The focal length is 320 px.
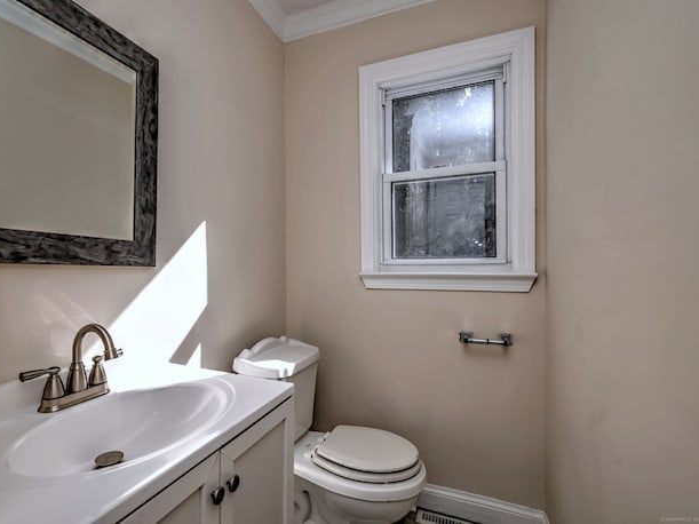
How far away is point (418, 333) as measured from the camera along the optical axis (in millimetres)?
1517

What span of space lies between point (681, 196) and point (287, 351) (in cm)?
135

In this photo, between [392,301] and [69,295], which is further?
[392,301]

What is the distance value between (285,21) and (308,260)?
1290 millimetres

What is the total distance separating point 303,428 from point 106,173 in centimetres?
126

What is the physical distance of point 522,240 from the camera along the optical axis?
134cm

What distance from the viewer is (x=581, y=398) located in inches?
35.2

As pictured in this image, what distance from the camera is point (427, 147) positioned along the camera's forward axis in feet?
5.19

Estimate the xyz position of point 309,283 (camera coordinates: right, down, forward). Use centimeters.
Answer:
(-21, 11, 172)

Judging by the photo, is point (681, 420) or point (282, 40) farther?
point (282, 40)

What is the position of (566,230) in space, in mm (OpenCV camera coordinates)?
(725, -105, 1048)

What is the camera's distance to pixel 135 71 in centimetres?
97

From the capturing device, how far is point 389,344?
1.57 m

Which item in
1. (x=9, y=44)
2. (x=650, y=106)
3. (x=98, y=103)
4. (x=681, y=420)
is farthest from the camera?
(x=98, y=103)

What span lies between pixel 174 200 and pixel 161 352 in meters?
0.51

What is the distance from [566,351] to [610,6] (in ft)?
3.11

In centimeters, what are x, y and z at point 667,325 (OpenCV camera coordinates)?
(52, 10, 51)

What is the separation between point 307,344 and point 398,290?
20.6 inches

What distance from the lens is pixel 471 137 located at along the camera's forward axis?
4.94 ft

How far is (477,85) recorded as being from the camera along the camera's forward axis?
150 centimetres

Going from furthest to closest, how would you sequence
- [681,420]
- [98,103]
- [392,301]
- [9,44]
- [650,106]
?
[392,301]
[98,103]
[9,44]
[650,106]
[681,420]

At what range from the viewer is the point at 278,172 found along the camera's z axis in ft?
5.58

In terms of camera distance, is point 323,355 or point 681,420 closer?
point 681,420
